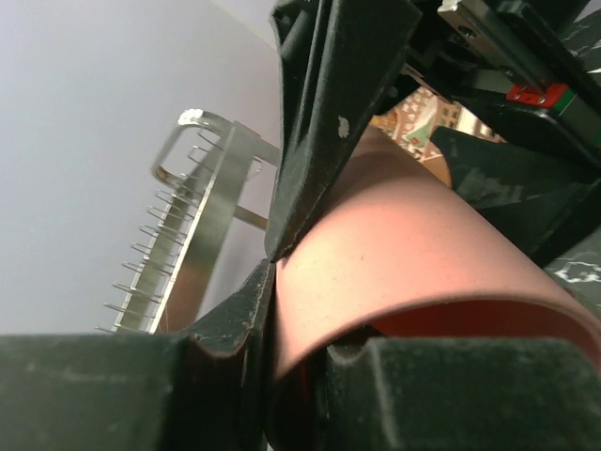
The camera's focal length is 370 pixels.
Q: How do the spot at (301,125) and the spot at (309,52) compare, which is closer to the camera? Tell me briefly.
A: the spot at (301,125)
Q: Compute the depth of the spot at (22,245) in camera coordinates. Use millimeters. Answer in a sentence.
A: It's about 546 mm away.
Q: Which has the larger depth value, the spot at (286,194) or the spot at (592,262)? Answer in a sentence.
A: The farther one is the spot at (592,262).
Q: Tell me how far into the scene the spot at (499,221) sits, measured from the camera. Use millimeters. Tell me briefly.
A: Roughly 150 mm from the viewpoint.
